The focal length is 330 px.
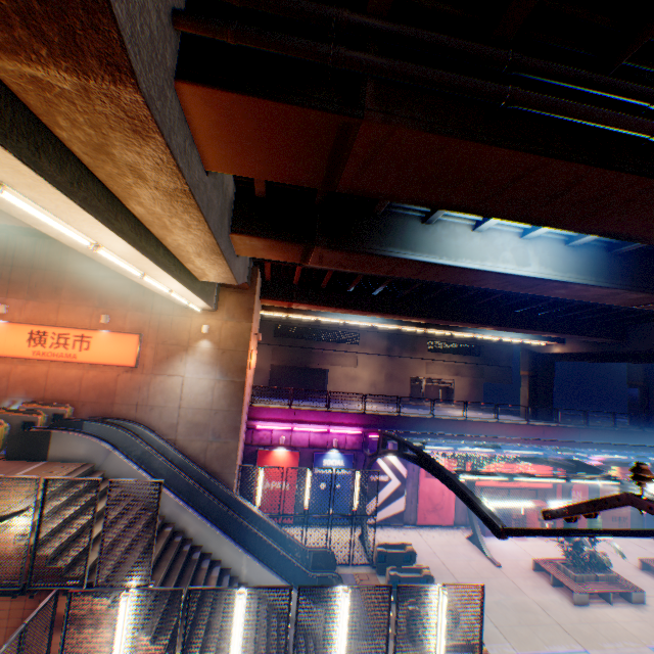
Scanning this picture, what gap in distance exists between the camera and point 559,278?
1120cm

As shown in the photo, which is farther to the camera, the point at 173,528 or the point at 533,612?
the point at 533,612

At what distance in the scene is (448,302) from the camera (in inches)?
889

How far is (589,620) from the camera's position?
47.7ft

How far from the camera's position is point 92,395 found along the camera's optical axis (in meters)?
15.5

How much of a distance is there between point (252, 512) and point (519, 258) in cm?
1579

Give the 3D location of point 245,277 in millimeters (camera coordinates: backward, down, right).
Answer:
(-14742, -2234, -3663)

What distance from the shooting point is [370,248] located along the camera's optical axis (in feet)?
33.5

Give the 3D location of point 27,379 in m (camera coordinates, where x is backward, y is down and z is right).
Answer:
(-15.11, 2.43, -13.86)

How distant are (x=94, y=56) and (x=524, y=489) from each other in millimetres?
29387

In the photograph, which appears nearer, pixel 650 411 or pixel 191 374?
pixel 191 374

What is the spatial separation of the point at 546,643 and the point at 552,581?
4.70 meters

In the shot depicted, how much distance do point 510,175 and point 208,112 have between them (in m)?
4.93

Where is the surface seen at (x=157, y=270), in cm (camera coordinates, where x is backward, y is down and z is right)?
(-854, -148, -442)

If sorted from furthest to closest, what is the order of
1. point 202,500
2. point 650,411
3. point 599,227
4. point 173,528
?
point 650,411 > point 202,500 > point 173,528 > point 599,227

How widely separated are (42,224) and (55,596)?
27.1 feet

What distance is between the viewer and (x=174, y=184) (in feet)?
17.0

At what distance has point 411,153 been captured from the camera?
5234 millimetres

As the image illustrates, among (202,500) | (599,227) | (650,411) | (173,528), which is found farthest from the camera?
(650,411)

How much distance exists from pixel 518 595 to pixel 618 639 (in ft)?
11.9

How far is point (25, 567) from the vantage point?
7.20 metres

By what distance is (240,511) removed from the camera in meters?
15.6

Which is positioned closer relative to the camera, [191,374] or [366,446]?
[191,374]
